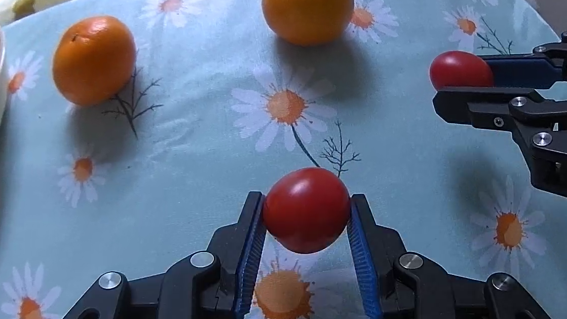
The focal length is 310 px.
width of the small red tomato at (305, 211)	3 cm.
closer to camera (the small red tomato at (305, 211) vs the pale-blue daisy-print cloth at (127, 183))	The small red tomato.
